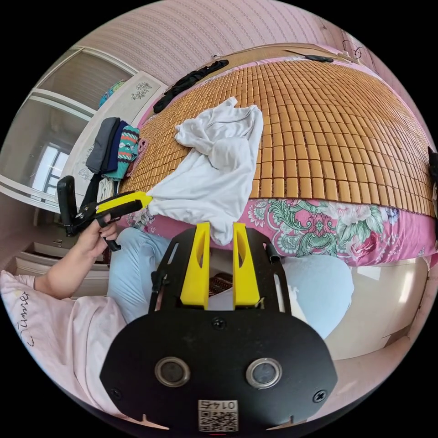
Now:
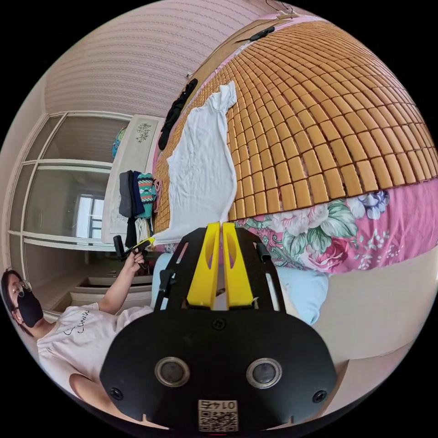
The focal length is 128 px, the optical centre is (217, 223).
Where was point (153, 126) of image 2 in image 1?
[154, 89]
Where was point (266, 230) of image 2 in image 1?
[321, 215]
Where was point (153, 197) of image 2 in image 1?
[132, 156]
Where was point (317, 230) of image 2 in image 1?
[363, 223]
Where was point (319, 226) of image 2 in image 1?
[365, 221]
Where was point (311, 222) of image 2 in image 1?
[360, 216]
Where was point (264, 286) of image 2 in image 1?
on the gripper
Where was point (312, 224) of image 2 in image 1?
[360, 217]
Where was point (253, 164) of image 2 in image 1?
[311, 150]
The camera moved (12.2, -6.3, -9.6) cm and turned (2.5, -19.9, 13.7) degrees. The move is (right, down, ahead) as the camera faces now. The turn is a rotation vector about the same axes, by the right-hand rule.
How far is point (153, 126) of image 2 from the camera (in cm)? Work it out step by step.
Match in image 1: (154, 89)
Lens distortion: too large to triangulate
Estimated depth ≈ 135.5 cm
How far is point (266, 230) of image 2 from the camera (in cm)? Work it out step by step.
Match in image 1: (321, 215)
Lens distortion: too large to triangulate
Estimated depth ≈ 19.5 cm
